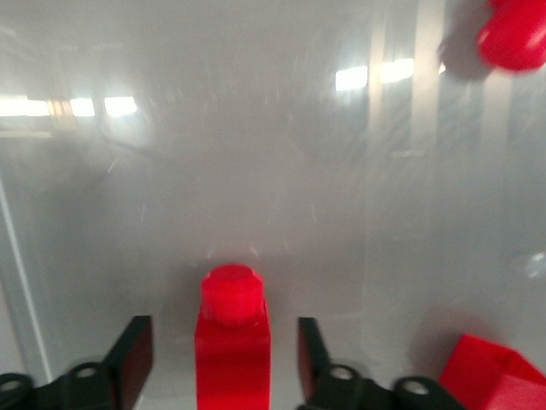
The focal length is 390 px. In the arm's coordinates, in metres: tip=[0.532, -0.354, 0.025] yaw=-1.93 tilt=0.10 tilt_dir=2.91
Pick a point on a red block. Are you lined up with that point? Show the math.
Red block: pixel (232, 338)
Going straight down, the gripper lands at: (223, 351)
Offset right in the image ≈ 0.004 m
Offset up in the image ≈ 0.010 m
Image right, in the arm's axes = (cos(yaw), sin(yaw)) = (cos(-1.93), sin(-1.93)) = (-0.352, -0.936)
Image up, in the arm's axes = (-sin(yaw), cos(yaw)) = (0.936, -0.352)
Move = offset right × image right + offset up × image up = 0.004 × (-0.352, -0.936) + 0.010 × (0.936, -0.352) = (0.008, -0.007) m
Goal = tip + move = (0.532, -0.354) + (0.008, -0.007) = (0.540, -0.361) m
Distance to move = √(0.008² + (-0.007)²) = 0.011 m
Lined up (within 0.02 m)? 0.011 < 0.02, so yes
